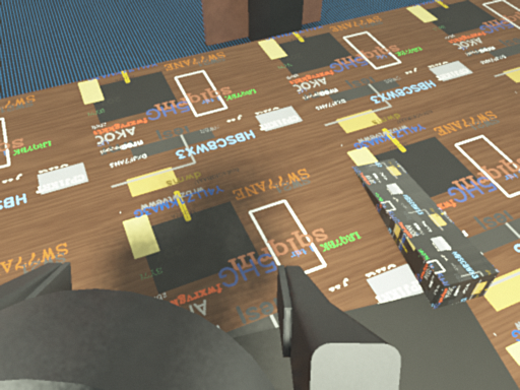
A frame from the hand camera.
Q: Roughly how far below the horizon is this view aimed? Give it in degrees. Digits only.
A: 47
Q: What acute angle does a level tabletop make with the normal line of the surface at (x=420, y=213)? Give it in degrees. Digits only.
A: 79
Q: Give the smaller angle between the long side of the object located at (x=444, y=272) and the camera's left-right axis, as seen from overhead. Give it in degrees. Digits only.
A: 75
